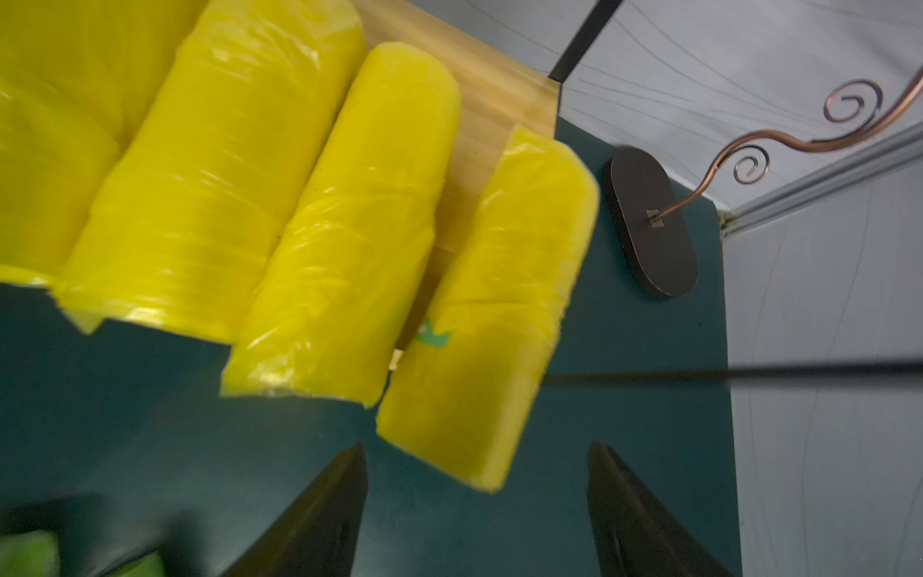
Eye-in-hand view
[INFO] fingertips to the yellow roll @ (338,289) (metres): 0.07
